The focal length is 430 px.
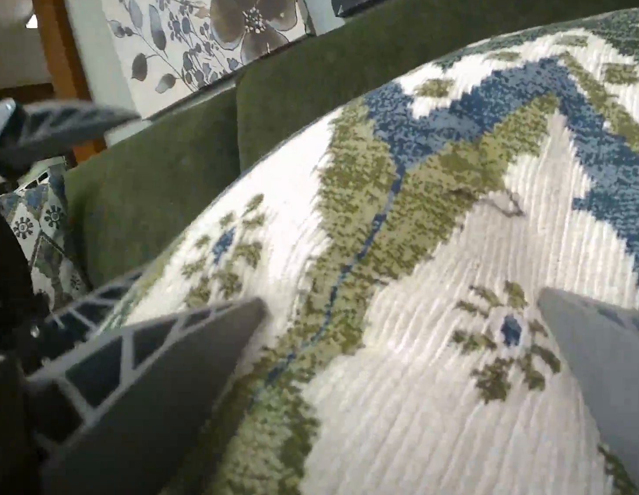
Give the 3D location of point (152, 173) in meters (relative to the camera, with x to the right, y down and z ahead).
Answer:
(-0.390, -0.166, 1.009)

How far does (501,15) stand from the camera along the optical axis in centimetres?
50.3

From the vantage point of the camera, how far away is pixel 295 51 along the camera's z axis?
0.753 m

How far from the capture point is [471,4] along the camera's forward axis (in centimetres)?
53.2

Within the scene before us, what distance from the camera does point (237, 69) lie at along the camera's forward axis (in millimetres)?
1255

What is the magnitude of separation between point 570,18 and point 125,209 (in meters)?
1.017

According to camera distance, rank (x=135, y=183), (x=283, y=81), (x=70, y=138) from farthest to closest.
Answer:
(x=135, y=183) > (x=283, y=81) > (x=70, y=138)

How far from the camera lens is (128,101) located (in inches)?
64.21

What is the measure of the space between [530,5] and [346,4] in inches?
24.69

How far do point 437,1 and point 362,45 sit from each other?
5.49 inches

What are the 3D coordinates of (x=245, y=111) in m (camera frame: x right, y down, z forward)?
(-0.153, -0.262, 0.836)

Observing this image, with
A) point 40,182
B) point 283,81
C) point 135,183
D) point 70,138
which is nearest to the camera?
point 70,138

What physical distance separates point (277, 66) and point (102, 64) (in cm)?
123.5

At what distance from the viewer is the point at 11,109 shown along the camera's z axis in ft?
0.739

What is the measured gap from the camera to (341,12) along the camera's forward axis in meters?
1.006

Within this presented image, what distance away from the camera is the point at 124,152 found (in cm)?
110.8

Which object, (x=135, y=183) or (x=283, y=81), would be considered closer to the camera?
(x=283, y=81)

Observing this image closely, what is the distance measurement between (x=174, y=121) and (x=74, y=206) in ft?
1.482

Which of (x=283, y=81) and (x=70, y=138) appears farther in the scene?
(x=283, y=81)

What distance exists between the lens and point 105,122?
0.234 meters

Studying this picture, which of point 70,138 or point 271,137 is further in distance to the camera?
point 271,137

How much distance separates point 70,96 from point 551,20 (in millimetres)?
1890

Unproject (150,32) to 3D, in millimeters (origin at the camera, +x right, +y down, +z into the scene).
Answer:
(-592, -709, 1393)
